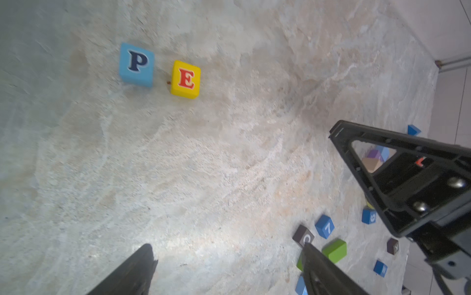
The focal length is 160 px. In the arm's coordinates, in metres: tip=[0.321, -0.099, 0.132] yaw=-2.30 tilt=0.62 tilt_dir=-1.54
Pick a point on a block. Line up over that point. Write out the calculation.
Block: at (136, 58)
Going straight down, the gripper lands at: (183, 194)
Error right in the image ~ -0.046 m
Error up in the image ~ 0.133 m
Image right, in the arm's axes = (cos(yaw), sin(yaw)) = (cos(-2.30), sin(-2.30)) = (-0.666, -0.746)
Image up, in the arm's axes = (-sin(yaw), cos(yaw)) = (0.746, -0.666)
Move = error right * image right + error up * image up = -0.046 * (-0.666, -0.746) + 0.133 * (0.746, -0.666) = (0.130, -0.054) m
New position = tip + move = (0.321, -0.099) + (0.130, -0.054) = (0.451, -0.153) m
Distance to move = sqrt(0.130**2 + (-0.054)**2) = 0.141 m
Lined up already (within 0.02 m)? 0.141 >= 0.02, so no
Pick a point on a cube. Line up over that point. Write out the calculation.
Cube: at (324, 225)
Going straight down, the gripper lands at: (183, 194)
Error right in the image ~ 0.253 m
Error up in the image ~ -0.084 m
Image right, in the arm's axes = (cos(yaw), sin(yaw)) = (cos(-2.30), sin(-2.30)) = (-0.666, -0.746)
Image up, in the arm's axes = (-sin(yaw), cos(yaw)) = (0.746, -0.666)
Move = error right * image right + error up * image up = 0.253 * (-0.666, -0.746) + (-0.084) * (0.746, -0.666) = (-0.231, -0.133) m
New position = tip + move = (0.321, -0.099) + (-0.231, -0.133) = (0.090, -0.232) m
Distance to move = sqrt((-0.231)**2 + (-0.133)**2) = 0.267 m
Lined up already (within 0.02 m)? 0.267 >= 0.02, so no
